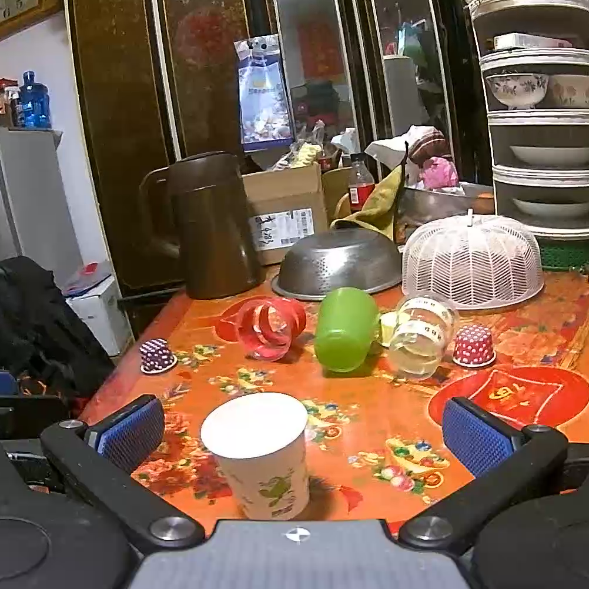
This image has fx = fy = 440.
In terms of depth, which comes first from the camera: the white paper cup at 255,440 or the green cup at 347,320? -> The closer one is the white paper cup.
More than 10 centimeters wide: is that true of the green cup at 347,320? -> No.
